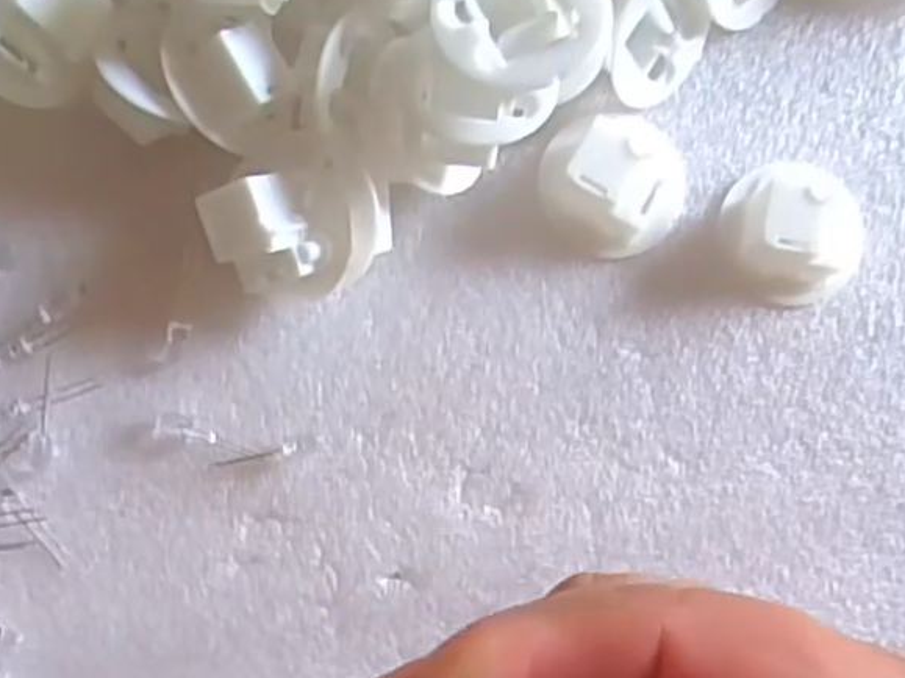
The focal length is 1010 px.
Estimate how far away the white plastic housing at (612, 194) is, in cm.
22.6
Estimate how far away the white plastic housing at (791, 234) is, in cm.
22.7
